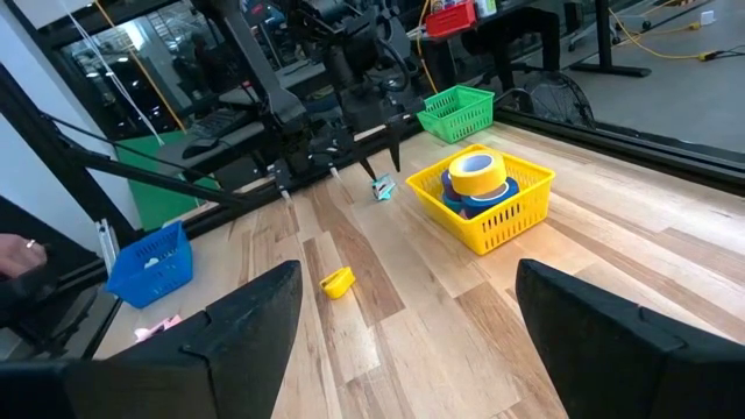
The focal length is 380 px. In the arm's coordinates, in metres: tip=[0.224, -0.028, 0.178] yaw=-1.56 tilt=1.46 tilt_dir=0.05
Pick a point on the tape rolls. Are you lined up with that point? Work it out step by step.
Tape rolls: pixel (477, 179)
Going straight down, the gripper lands: below the image
Gap right in the image: about 0.056 m
Gap up in the image: about 0.280 m
Image right, in the arm's axes = (cos(yaw), sin(yaw)) = (cos(-1.56), sin(-1.56)) = (0.011, -1.000)
Image up, in the arm's axes = (-sin(yaw), cos(yaw)) = (1.000, 0.011)
Move = gap right * image right + gap up * image up = 0.056 * (0.011, -1.000) + 0.280 * (1.000, 0.011) = (0.281, -0.053) m
Target = tip + move = (0.224, -0.028) + (0.281, -0.053) = (0.505, -0.081) m
Distance to move = sqrt(0.281^2 + (-0.053)^2) = 0.286 m
Lined up (within 0.02 m)? 0.286 >= 0.02, so no
